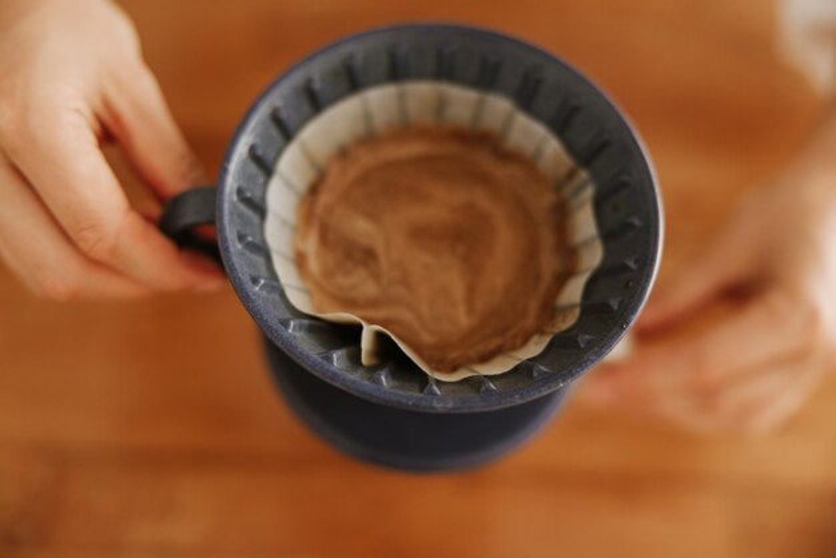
Distance of the paper coffee filter from the lens? Use mm.
Answer: 346 millimeters.
Distance of the point at <155, 430> from the lens? Use mm.
Answer: 383 millimeters.
Distance of the point at <633, 80> from the lens? Use mm.
Answer: 423 millimeters.
